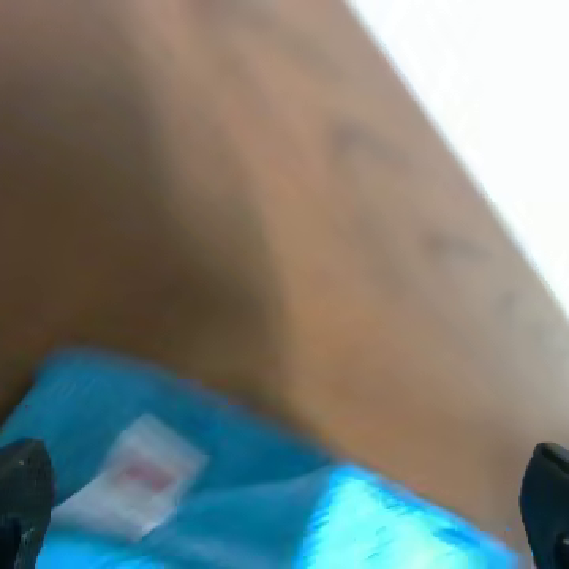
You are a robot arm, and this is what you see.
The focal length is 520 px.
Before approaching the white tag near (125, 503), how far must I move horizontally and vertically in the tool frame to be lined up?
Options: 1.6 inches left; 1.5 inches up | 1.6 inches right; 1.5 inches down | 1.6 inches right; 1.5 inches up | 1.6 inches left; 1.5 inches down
1.6 inches left; 1.5 inches down
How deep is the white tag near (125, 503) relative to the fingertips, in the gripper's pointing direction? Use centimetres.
2.3 centimetres
